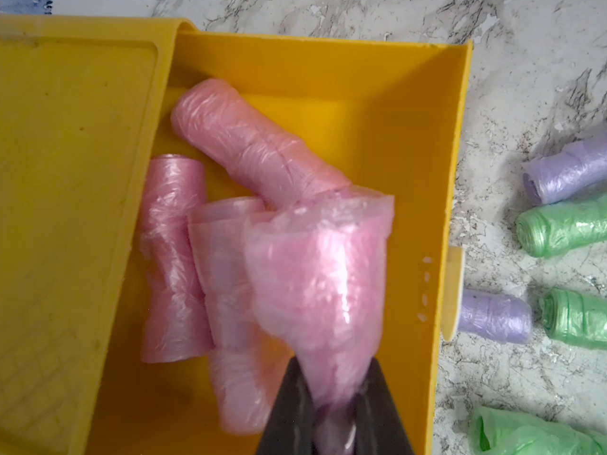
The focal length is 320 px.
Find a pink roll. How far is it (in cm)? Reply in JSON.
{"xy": [267, 158], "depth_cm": 16.4}
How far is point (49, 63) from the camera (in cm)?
14.5
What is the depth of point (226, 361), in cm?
14.6
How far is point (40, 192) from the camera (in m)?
0.135
